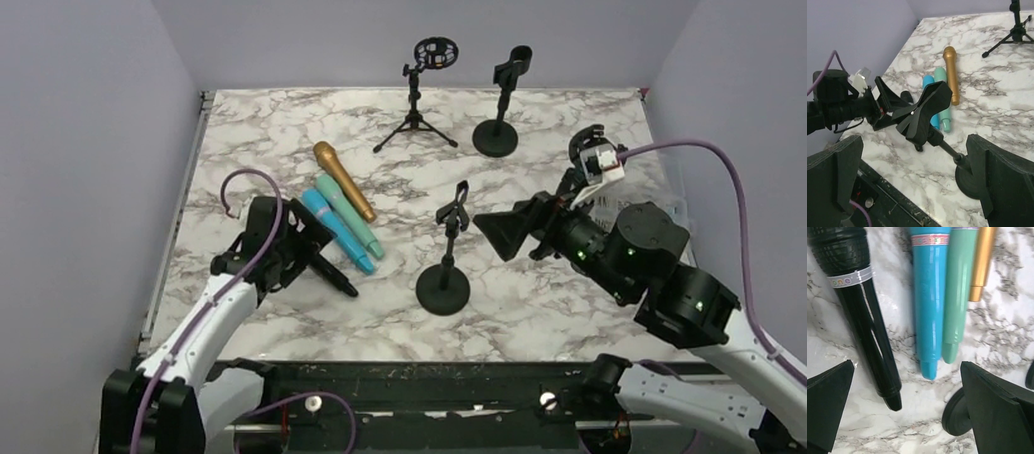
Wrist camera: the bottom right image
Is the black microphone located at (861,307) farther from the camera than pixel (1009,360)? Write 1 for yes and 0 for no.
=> 0
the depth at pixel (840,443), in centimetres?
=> 22.7
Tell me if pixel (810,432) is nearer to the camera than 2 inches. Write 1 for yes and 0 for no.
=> 0
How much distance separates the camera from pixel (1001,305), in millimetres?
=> 329
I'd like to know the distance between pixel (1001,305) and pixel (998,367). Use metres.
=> 0.137
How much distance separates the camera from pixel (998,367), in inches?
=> 15.4
